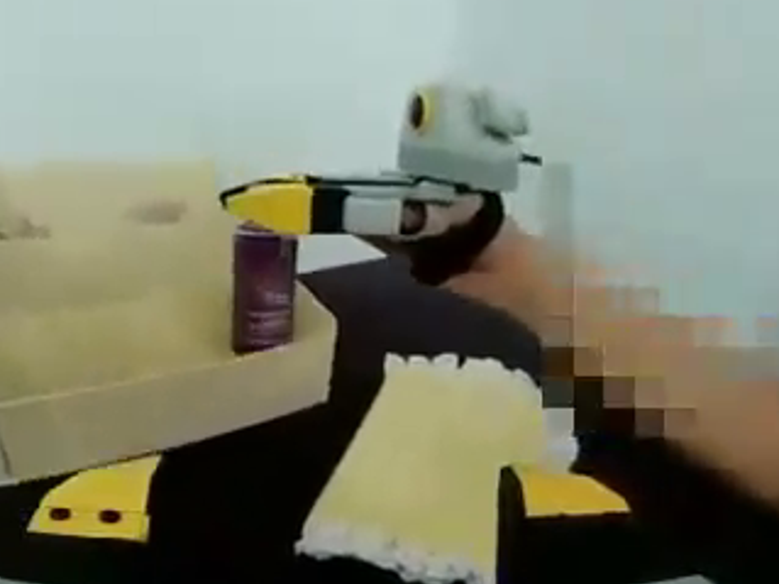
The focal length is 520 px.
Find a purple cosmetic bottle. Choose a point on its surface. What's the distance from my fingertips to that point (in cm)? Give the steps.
Where the fingertips would meet: pixel (313, 436), depth ≈ 12.4 cm
Purple cosmetic bottle: pixel (260, 292), depth ≈ 31.7 cm
Forward = object depth - fingertip depth = 31.7 - 12.4 = 19.3 cm
Right of the fingertips ≈ -3.6 cm
Down from the fingertips ≈ -1.6 cm
Total distance = sqrt(forward^2 + right^2 + down^2) = sqrt(19.3^2 + (-3.6)^2 + (-1.6)^2) = 19.7 cm
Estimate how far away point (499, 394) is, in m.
0.32
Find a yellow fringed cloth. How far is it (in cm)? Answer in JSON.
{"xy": [431, 467], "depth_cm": 25.5}
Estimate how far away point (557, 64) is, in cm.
56.0
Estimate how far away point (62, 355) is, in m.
0.29
